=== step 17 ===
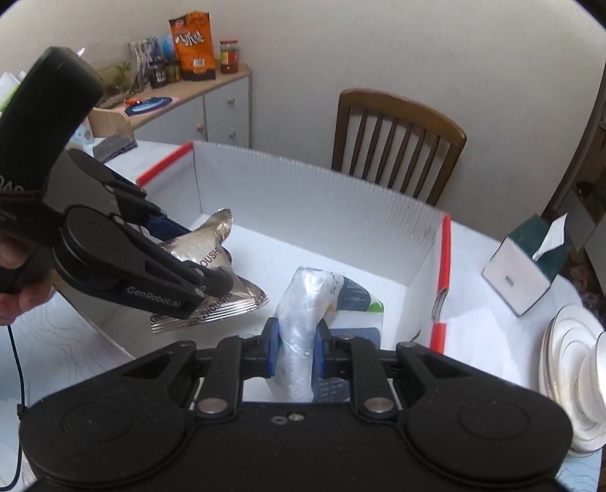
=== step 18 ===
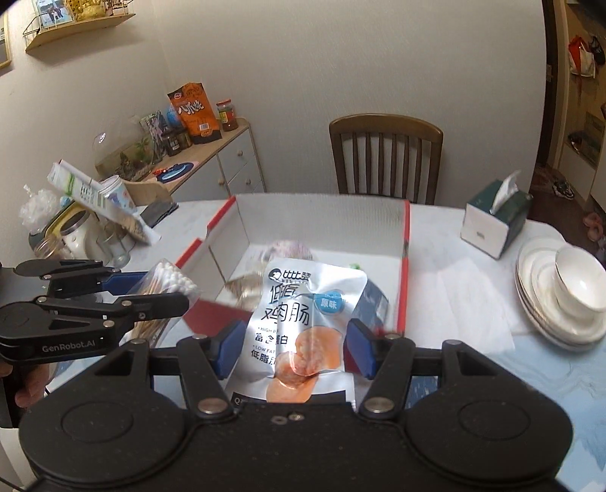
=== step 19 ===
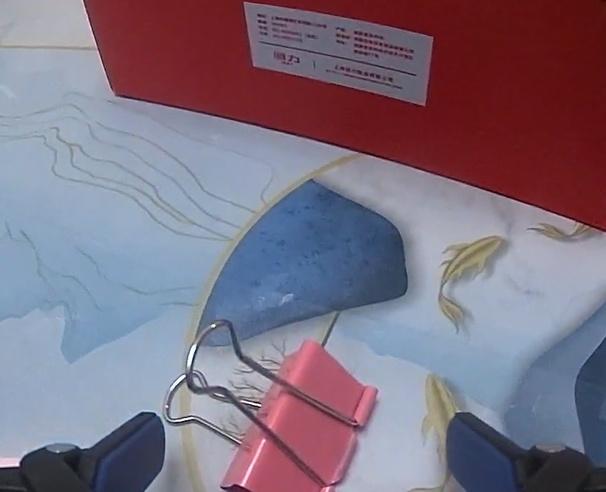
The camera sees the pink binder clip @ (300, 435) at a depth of 15.5 centimetres.
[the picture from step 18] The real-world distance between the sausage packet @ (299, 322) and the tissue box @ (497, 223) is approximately 38.8 centimetres.
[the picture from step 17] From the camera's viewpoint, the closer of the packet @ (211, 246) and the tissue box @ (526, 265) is the packet.
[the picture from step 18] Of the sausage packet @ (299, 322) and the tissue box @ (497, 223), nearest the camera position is the sausage packet.
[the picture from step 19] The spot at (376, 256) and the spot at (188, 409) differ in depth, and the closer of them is the spot at (188, 409).
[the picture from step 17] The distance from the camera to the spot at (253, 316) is 26.7 centimetres.
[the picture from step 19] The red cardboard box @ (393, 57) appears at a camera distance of 20.6 centimetres.
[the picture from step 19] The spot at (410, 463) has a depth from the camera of 16.6 centimetres.
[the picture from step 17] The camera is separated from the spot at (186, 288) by 13.9 centimetres.
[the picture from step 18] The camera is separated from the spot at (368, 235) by 42.3 centimetres.
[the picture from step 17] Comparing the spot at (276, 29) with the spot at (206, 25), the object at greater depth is the spot at (276, 29).
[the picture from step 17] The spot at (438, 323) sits 15.6 centimetres from the camera.
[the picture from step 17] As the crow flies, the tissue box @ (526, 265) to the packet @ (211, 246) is 34.7 centimetres.
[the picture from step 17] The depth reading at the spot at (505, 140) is 74.3 centimetres.
